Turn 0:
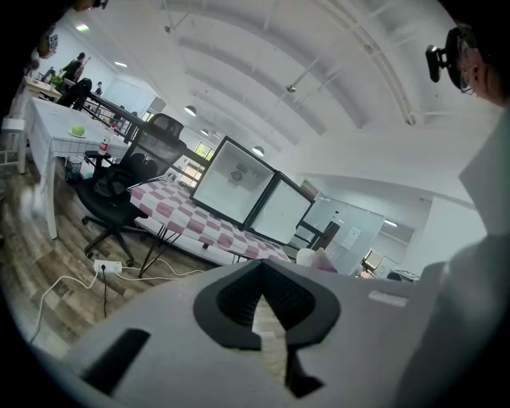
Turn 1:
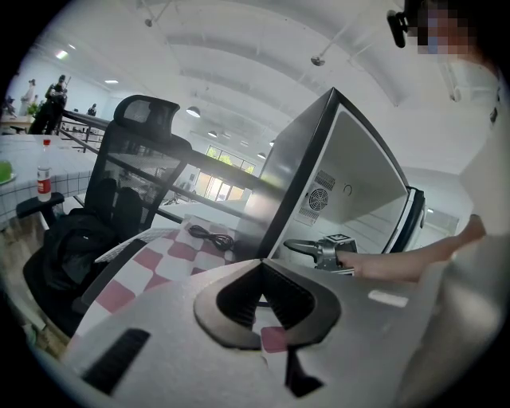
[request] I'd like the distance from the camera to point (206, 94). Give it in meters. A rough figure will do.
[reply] Maybe 2.8 meters.
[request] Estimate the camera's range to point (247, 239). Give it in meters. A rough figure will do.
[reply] The camera is 0.3 meters from point (247, 239).
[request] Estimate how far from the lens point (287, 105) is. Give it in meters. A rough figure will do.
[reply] Looks like 2.8 meters.
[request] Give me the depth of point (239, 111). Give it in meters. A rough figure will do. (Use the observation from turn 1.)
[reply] Point (239, 111) sits about 3.4 meters away.
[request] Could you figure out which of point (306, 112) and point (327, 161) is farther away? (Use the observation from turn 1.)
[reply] That's point (327, 161).
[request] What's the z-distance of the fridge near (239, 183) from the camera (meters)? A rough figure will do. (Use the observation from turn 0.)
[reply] That's 1.0 meters.
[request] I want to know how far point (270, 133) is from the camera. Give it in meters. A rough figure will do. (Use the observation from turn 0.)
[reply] Looks like 4.2 meters.
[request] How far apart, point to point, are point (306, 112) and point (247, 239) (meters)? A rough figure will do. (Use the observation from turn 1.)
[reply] About 0.3 meters apart.
